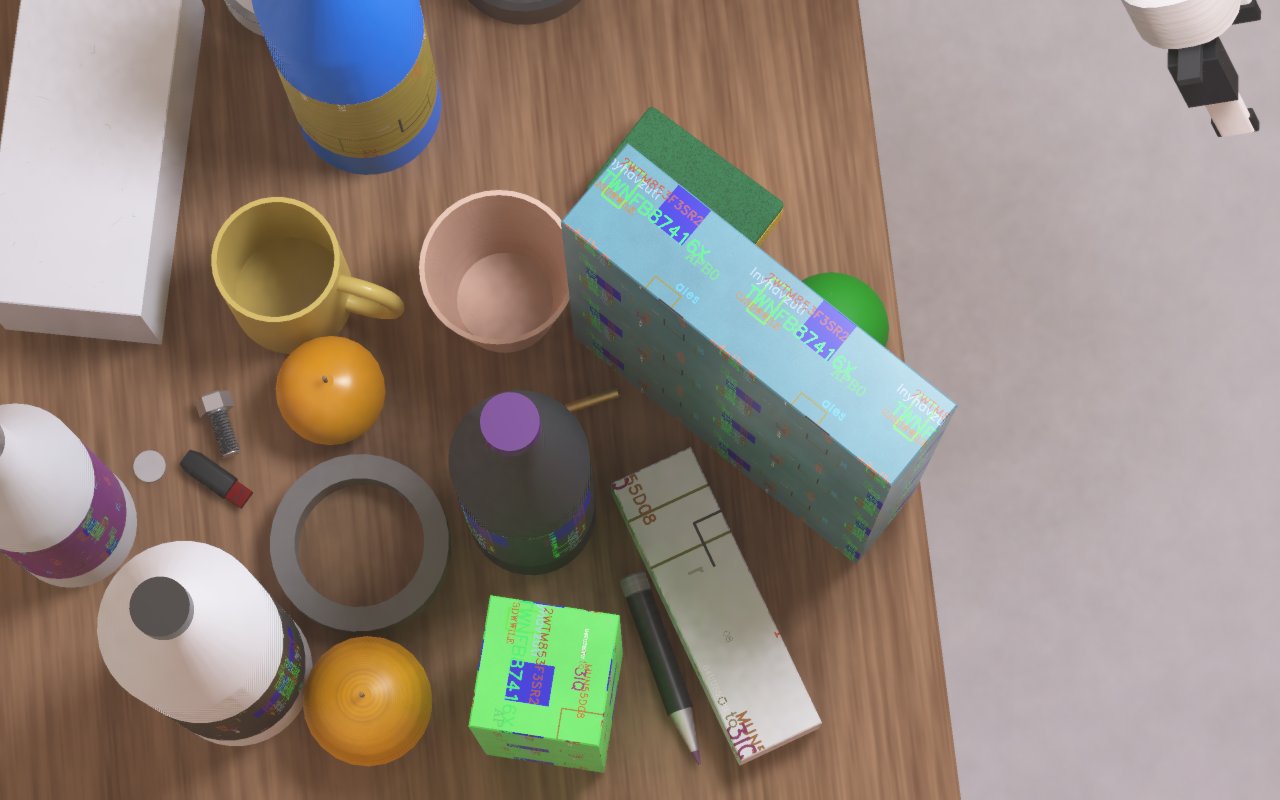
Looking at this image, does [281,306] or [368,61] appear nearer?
[368,61]

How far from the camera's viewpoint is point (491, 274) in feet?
6.449

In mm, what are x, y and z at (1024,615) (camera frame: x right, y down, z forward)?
(310, 174, 2642)

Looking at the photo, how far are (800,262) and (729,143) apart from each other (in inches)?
3.35

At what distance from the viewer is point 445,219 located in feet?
6.183

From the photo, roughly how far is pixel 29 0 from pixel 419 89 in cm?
24.0

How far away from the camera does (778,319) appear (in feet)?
5.462

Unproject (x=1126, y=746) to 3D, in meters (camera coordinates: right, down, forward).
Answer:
(0.389, 0.277, 2.623)

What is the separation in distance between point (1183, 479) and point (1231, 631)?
12.9 cm

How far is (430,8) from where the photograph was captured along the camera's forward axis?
2001mm

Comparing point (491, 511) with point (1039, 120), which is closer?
point (491, 511)

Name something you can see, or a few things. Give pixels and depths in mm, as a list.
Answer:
- cup [496,269]: 1966 mm
- mug [290,276]: 1966 mm

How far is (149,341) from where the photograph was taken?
1956 millimetres

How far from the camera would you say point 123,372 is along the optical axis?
1960 mm

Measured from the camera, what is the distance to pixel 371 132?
1891mm

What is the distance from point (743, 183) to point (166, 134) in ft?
1.116

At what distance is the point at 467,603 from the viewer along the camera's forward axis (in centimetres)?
193.3

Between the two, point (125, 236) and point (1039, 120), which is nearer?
point (125, 236)
